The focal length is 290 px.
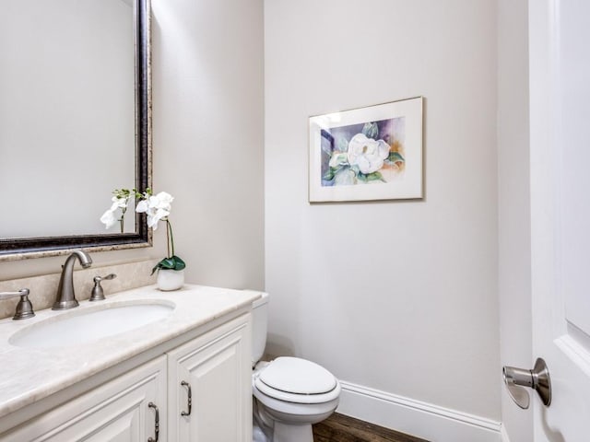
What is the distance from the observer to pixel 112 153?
117cm

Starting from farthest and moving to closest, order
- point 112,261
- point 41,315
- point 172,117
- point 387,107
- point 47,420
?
point 387,107 > point 172,117 > point 112,261 > point 41,315 > point 47,420

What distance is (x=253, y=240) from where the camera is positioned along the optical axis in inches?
76.9

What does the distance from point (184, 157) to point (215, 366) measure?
980mm

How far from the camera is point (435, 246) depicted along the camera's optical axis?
157 centimetres

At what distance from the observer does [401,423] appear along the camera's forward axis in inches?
63.7

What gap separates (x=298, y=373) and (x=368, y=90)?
160cm

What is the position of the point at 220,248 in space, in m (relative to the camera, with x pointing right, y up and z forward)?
(-0.42, -0.16, 1.67)

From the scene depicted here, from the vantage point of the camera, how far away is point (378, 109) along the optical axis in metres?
1.68

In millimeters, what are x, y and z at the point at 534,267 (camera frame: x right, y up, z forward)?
(417, -81, 510)

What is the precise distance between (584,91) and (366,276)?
4.81ft

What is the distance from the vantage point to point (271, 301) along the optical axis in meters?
2.05

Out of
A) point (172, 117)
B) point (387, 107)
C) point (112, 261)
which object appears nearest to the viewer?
point (112, 261)

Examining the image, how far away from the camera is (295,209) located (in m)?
1.97

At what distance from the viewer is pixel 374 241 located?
67.7 inches

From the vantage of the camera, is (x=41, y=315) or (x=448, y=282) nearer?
(x=41, y=315)

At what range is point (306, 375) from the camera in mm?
1412

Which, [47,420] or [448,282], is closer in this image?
[47,420]

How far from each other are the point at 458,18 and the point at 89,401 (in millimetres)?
2093

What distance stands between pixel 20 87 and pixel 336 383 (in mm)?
1633

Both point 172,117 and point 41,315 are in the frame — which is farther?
point 172,117

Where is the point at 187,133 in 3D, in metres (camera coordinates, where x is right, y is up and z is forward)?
(-0.54, 0.44, 1.47)

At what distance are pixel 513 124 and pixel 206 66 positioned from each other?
1491 mm
